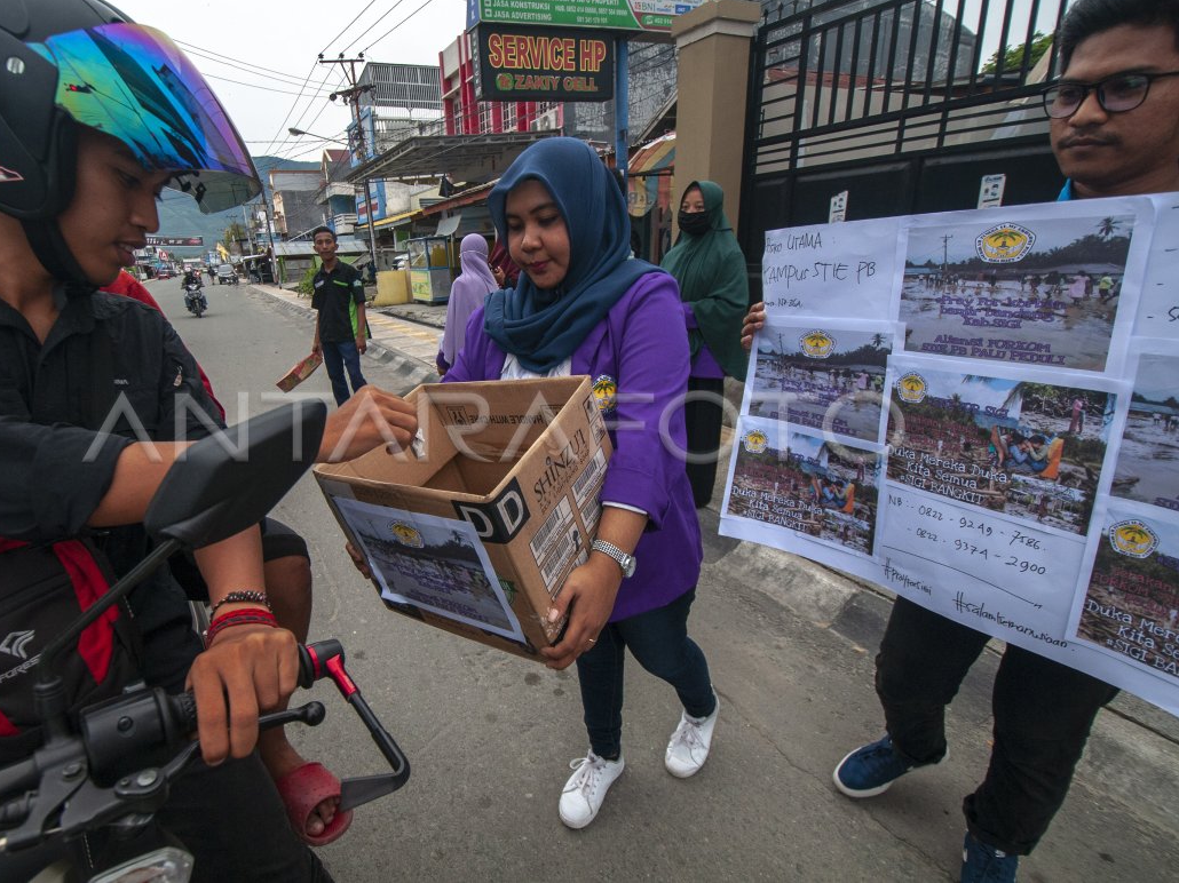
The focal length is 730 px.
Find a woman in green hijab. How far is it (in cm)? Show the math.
Pixel: (707, 323)
Opposite edges: (705, 504), (707, 181)
Apparent span = sqrt((707 - 705)^2 + (504 - 181)^2) = 323 px
Physical span: about 141.3 cm
Distance from the camera = focal length * physical span / apparent span = 730 * 141.3 / 323 = 319.3 cm
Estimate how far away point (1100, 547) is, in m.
1.318
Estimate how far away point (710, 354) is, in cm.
309.8
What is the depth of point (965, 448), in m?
1.480
